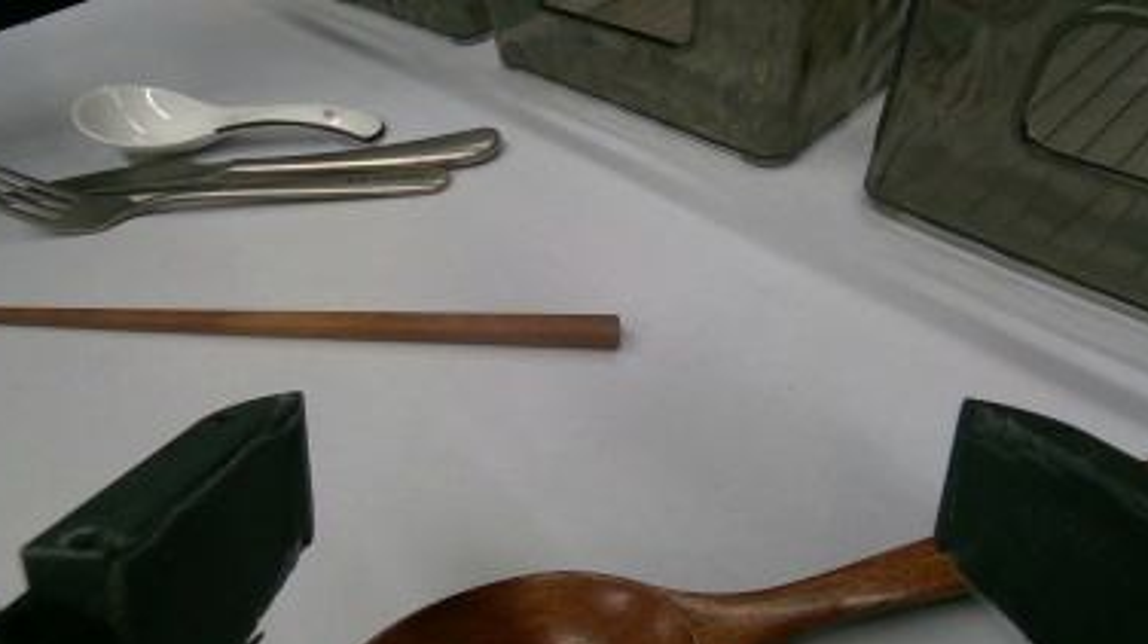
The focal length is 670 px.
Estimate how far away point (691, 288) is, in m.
0.182
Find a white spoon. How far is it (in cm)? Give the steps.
Location: (138, 117)
Opposite edges: (74, 119), (377, 119)
Size in pixels = 377 - 74 = 303 px
True size ≈ 12.9 cm
Depth = focal length * true size / size in pixels = 670 * 12.9 / 303 = 28.5 cm
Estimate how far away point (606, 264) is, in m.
0.195
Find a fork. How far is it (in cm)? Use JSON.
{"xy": [68, 212], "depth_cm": 25.9}
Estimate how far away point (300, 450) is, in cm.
7.8
